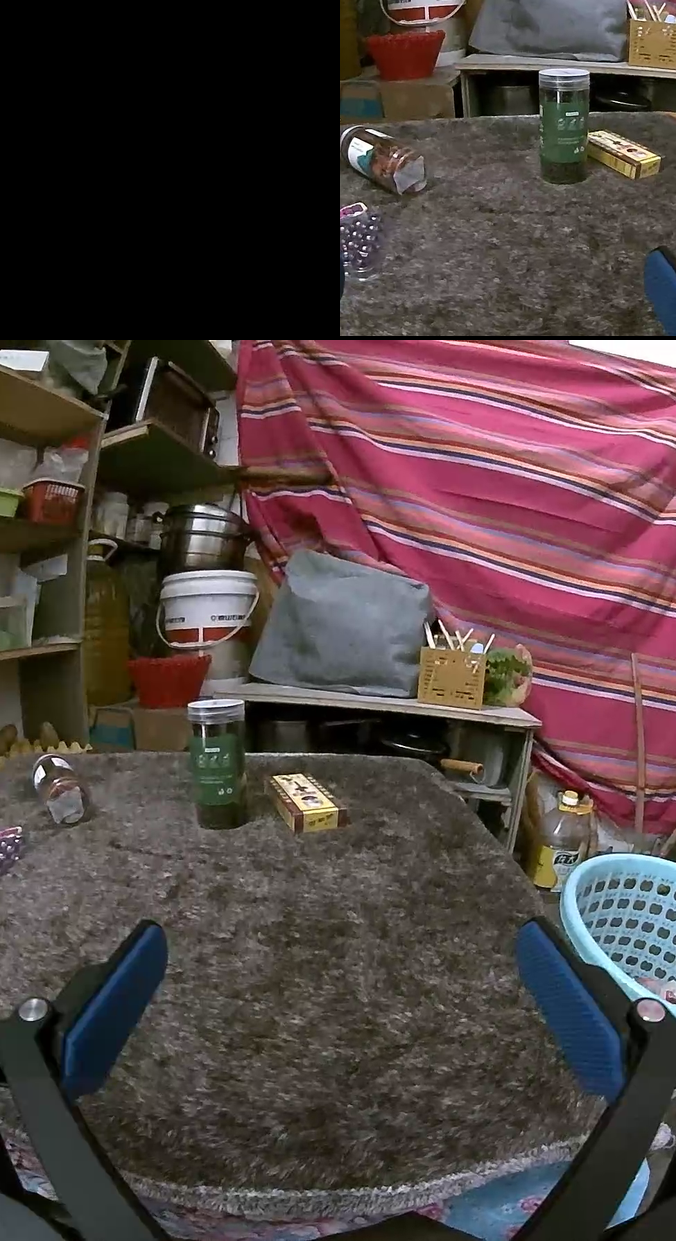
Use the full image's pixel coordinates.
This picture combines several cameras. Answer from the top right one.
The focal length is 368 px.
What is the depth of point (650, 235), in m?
0.31
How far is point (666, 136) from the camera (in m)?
0.55
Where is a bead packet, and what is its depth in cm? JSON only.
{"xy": [346, 232], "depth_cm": 31.8}
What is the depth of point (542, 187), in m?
0.41
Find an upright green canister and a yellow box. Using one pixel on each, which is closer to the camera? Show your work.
Upright green canister: pixel (563, 126), depth ≈ 40.1 cm
Yellow box: pixel (623, 154), depth ≈ 44.5 cm
Comparison: 40.1 < 44.5
Closer: upright green canister
